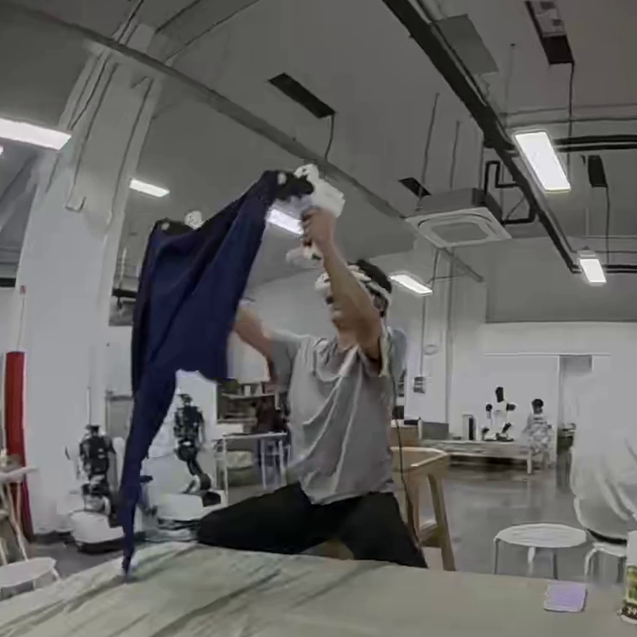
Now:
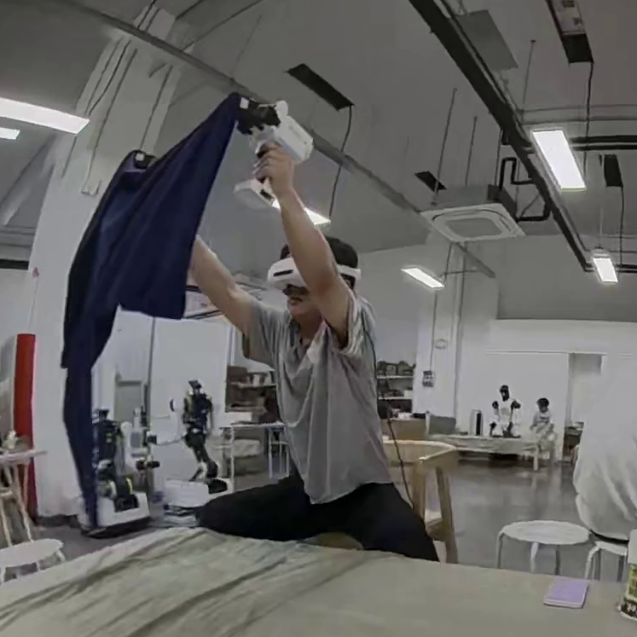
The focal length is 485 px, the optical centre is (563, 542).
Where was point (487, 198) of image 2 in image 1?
[472, 202]
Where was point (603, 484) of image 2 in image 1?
[598, 485]
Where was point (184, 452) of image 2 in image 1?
[177, 465]
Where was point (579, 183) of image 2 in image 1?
[564, 185]
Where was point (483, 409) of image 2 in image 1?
[476, 413]
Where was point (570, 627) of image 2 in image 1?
[569, 632]
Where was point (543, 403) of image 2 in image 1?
[537, 405]
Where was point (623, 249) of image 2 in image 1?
[610, 249]
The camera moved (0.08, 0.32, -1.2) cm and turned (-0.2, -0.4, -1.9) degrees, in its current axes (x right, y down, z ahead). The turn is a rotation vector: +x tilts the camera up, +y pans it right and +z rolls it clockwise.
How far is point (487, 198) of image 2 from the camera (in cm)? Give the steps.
Match in image 1: (472, 202)
Lens distortion: too large to triangulate
Depth ≈ 465.6 cm
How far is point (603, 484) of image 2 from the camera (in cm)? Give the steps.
Match in image 1: (598, 485)
Lens distortion: small
With the camera's turn undone = (598, 485) rotated by (0.2, 0.4, 1.9) degrees = (603, 485)
Parallax in y = 485 − 484 = 1 px, too small to triangulate
Depth ≈ 142.9 cm
